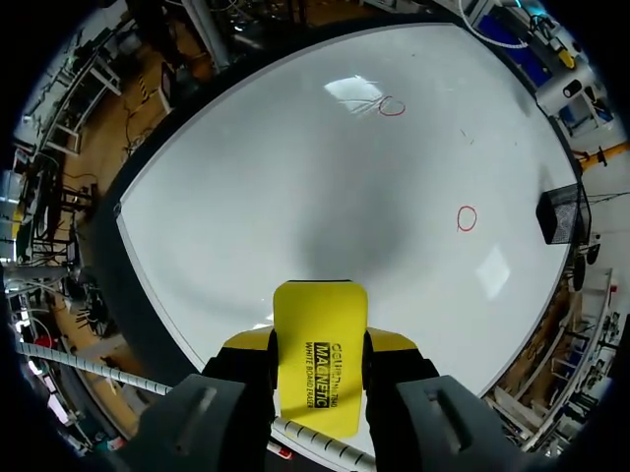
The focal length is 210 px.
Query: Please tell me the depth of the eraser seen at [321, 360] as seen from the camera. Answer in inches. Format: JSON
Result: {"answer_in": 3.4}
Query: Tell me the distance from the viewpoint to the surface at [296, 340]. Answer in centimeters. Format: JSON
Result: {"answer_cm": 8.9}
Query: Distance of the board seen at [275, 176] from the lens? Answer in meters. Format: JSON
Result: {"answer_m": 0.196}
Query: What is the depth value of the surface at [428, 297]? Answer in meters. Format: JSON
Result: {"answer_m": 0.190}
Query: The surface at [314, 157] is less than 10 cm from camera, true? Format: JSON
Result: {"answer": false}
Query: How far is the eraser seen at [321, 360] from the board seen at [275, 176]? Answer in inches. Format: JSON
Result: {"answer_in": 6.7}
